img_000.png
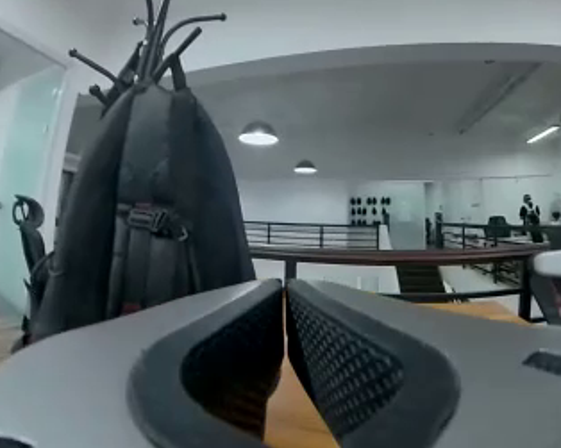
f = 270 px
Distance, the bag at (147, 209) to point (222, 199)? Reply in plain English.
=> The actual distance between the bag at (147, 209) and point (222, 199) is close to 110 mm.
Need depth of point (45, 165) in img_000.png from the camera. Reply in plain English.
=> Seen from the camera, point (45, 165) in img_000.png lies at a depth of 1777 mm.
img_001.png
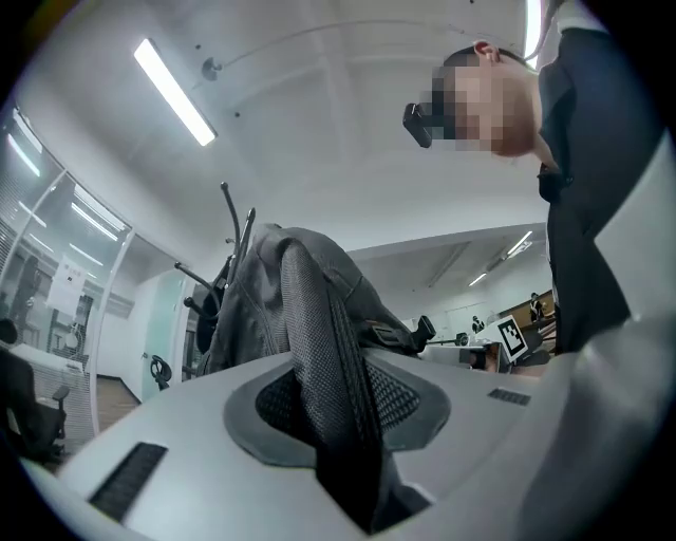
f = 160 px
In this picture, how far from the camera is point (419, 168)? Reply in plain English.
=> Seen from the camera, point (419, 168) lies at a depth of 1890 mm.
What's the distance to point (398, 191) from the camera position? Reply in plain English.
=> Judging by eye, point (398, 191) is 1755 mm from the camera.
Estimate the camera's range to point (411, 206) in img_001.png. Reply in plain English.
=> The distance between the lens and point (411, 206) in img_001.png is 1598 mm.
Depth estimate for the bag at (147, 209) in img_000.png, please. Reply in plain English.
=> The bag at (147, 209) in img_000.png appears at a camera distance of 333 mm.
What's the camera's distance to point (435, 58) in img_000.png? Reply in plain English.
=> The distance between the lens and point (435, 58) in img_000.png is 1263 mm.
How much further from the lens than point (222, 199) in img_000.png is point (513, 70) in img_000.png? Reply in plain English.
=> Compared with point (222, 199) in img_000.png, point (513, 70) in img_000.png is farther from the lens by 2514 mm.
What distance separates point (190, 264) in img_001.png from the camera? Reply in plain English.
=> The distance between the lens and point (190, 264) in img_001.png is 1800 mm.
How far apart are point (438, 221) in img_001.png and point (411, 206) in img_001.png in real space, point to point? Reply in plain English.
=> The straight-line distance between point (438, 221) in img_001.png and point (411, 206) in img_001.png is 348 mm.
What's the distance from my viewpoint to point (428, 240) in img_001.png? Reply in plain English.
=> Seen from the camera, point (428, 240) in img_001.png lies at a depth of 1385 mm.
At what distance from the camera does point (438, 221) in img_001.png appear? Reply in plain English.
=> From where the picture was taken, point (438, 221) in img_001.png is about 1414 mm away.
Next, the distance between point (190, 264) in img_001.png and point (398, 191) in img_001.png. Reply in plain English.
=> The straight-line distance between point (190, 264) in img_001.png and point (398, 191) in img_001.png is 2943 mm.
